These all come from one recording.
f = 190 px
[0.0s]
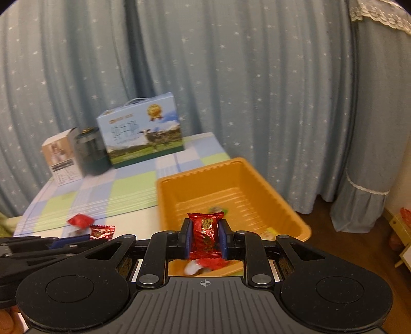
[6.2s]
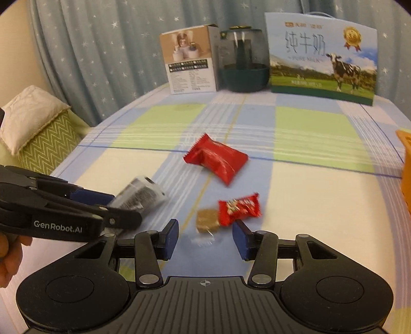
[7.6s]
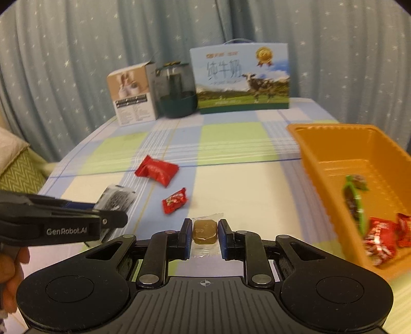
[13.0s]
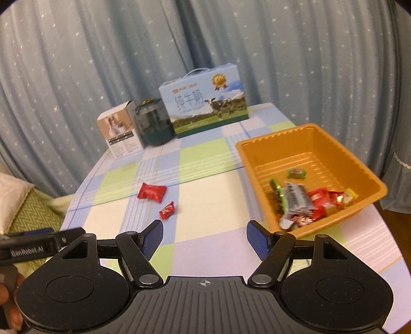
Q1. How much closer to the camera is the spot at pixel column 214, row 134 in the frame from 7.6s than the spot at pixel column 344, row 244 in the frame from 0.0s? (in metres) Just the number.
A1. 0.568

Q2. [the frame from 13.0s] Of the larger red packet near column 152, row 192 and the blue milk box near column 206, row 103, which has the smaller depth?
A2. larger red packet

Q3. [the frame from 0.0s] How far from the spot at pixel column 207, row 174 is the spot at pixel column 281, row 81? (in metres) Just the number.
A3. 0.756

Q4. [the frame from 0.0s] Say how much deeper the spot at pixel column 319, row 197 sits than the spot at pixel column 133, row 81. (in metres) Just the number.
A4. 0.714

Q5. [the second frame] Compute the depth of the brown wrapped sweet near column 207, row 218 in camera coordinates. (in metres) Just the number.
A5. 0.170

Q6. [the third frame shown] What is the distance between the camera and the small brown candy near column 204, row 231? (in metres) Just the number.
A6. 0.128

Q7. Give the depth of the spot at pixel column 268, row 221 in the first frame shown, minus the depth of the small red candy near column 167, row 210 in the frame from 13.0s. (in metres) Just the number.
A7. -0.056

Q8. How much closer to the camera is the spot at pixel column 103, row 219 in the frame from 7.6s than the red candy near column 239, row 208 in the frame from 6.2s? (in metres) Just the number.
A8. 0.024

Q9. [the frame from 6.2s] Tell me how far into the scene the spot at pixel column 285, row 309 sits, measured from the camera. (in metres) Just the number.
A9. 0.042

